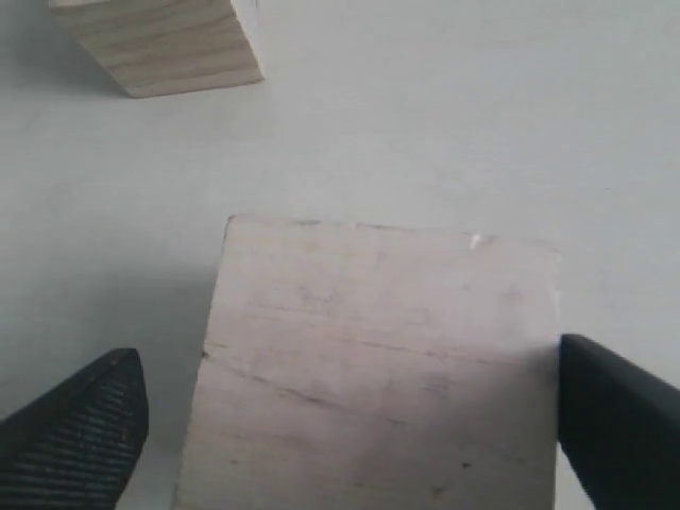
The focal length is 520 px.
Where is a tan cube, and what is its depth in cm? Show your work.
Position in the image: (162, 47)
Endpoints: (86, 48), (257, 48)
Size in pixels = 257 − 86 = 171 px
Physical size ≈ 6.3 cm
Depth = focal length × physical size ÷ size in pixels = 520 × 6.3 ÷ 171 = 19.2 cm
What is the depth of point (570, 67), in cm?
22.0
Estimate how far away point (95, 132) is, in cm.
23.7
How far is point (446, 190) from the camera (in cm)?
21.3
